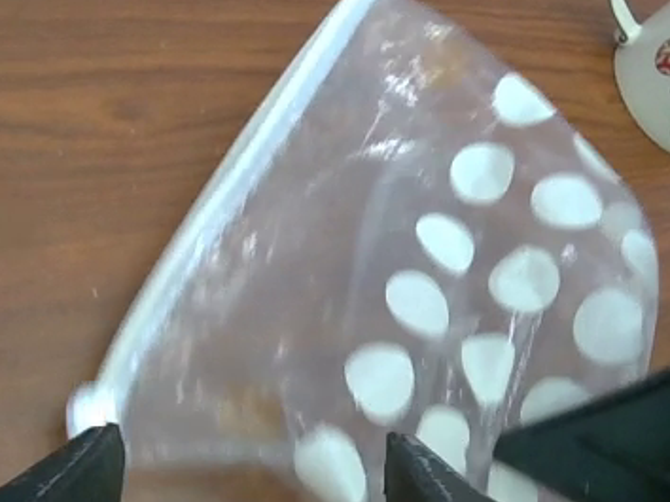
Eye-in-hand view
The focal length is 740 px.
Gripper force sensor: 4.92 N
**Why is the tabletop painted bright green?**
It isn't green; it's brown wood grain.

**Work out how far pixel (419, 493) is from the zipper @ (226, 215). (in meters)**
0.19m

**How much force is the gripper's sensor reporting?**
4.92 N

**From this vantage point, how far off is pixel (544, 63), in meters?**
0.49m

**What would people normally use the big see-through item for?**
It is normally used to store and carry small items or papers.

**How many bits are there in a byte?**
Eight bits

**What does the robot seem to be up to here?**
It seems to be reaching for or handling a clear zip pouch with white dots.

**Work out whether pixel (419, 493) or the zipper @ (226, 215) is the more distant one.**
the zipper @ (226, 215)

